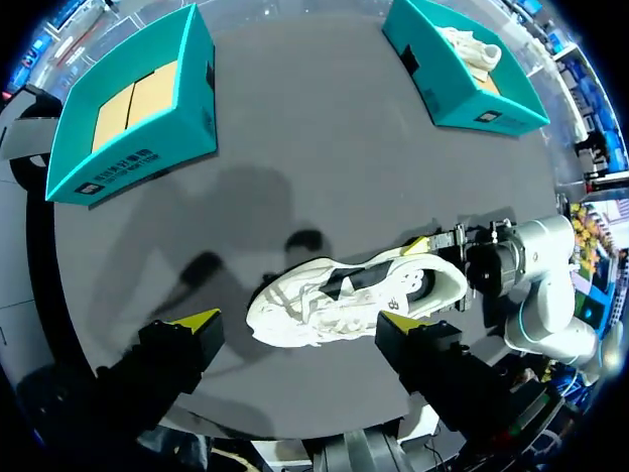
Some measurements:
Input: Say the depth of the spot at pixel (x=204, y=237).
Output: roughly 30.0 cm
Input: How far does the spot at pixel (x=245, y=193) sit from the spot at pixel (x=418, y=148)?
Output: roughly 30.1 cm
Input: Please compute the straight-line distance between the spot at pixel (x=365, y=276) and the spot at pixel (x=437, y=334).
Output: roughly 18.5 cm
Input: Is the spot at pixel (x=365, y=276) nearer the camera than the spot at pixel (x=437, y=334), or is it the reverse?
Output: the spot at pixel (x=437, y=334)
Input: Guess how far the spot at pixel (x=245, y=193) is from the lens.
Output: roughly 30.4 cm
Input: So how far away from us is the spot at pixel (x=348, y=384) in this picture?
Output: roughly 32.1 cm
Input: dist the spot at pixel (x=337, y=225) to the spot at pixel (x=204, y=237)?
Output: roughly 20.6 cm
